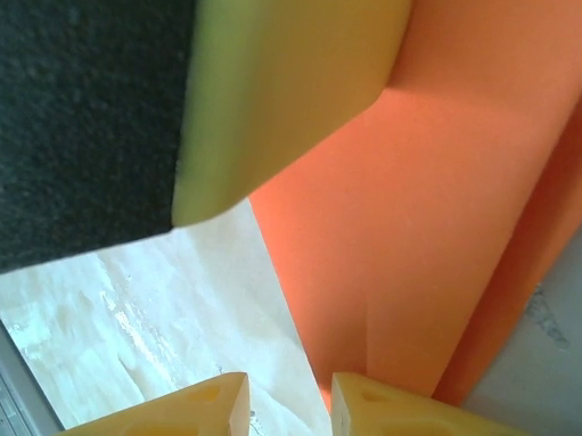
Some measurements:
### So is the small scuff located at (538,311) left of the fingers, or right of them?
Right

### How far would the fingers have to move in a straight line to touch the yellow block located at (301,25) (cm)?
Approximately 7.5 cm

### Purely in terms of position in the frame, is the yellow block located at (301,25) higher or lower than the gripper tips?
Higher

